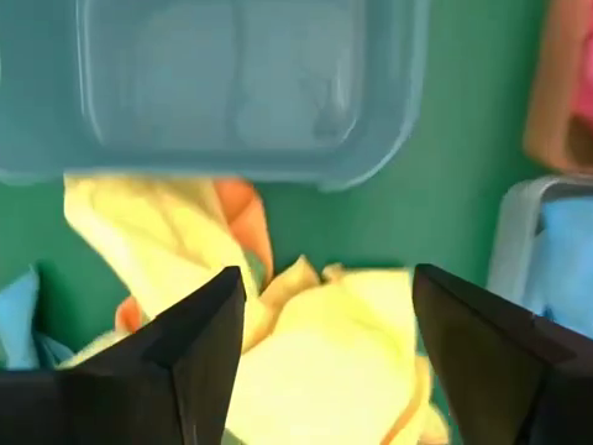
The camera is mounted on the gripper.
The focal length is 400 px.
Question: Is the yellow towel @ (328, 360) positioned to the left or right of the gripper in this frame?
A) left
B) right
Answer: B

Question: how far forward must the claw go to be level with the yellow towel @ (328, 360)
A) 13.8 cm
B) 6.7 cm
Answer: A

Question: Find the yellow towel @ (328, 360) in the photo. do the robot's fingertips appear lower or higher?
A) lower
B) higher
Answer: B

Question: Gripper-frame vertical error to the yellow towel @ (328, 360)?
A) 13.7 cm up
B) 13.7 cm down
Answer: B

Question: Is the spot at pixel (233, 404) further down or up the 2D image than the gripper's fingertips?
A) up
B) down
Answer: B

